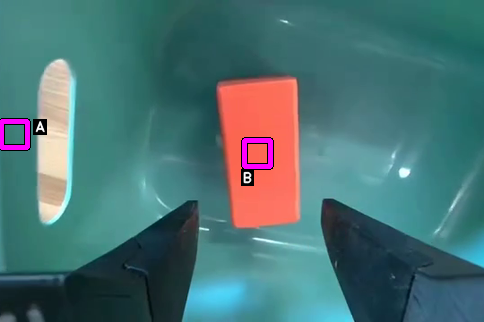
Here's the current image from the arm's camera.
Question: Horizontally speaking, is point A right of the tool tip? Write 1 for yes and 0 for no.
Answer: 0

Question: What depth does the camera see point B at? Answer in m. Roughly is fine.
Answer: 0.12 meters

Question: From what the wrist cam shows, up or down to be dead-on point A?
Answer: up

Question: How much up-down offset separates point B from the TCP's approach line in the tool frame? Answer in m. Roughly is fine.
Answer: up: 0.02 meters

